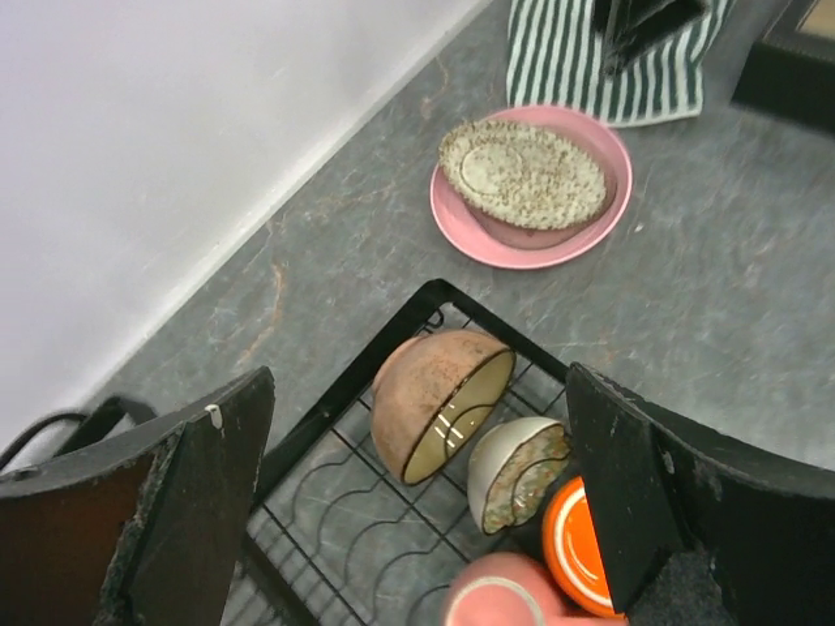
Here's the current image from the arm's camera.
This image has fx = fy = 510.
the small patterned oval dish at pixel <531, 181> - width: 197 mm
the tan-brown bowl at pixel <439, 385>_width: 114 mm
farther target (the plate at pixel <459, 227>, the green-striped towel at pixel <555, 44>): the green-striped towel
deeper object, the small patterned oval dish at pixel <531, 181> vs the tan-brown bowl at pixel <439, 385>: the small patterned oval dish
